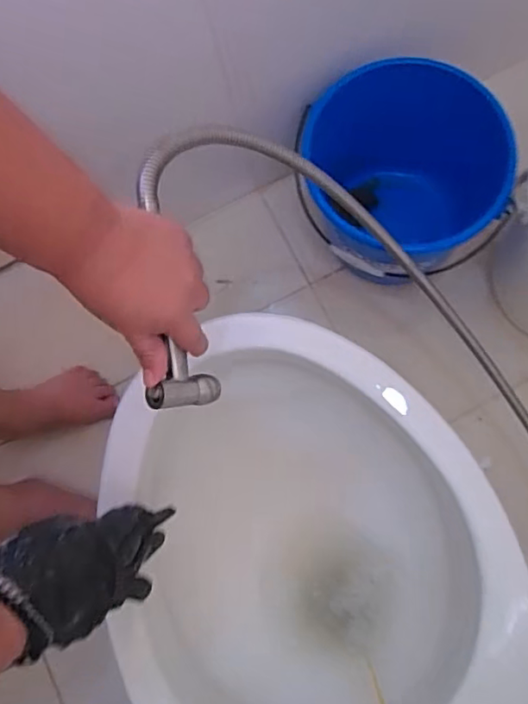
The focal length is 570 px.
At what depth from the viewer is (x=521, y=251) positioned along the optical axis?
85.1cm

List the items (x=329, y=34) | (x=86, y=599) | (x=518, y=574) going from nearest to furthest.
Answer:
(x=86, y=599) → (x=518, y=574) → (x=329, y=34)

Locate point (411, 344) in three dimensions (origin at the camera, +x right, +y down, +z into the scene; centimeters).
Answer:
(23.9, -1.3, 88.5)

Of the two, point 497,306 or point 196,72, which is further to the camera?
point 497,306

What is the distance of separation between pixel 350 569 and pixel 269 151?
0.453 m

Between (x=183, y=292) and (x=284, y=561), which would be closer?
(x=183, y=292)

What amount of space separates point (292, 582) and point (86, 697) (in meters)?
0.401

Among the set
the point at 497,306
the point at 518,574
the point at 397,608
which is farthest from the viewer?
the point at 497,306

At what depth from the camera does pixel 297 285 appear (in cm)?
92.5

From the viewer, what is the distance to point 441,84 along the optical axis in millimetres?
690

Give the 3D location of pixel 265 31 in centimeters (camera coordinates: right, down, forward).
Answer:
(0.5, -37.7, 65.6)

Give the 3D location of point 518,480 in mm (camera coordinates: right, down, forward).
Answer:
(394, 196, 841)

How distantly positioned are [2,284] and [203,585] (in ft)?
2.004

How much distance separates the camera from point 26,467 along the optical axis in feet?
3.011

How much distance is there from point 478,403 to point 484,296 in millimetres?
186

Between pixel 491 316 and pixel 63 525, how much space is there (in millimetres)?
725

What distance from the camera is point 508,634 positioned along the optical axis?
468mm

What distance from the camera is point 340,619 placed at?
0.612m

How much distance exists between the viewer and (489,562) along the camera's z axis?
1.580ft

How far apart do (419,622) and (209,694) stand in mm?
221

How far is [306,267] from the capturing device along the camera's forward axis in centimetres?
91.6

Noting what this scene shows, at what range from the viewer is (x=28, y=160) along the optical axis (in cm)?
29.5

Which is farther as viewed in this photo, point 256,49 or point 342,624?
point 256,49
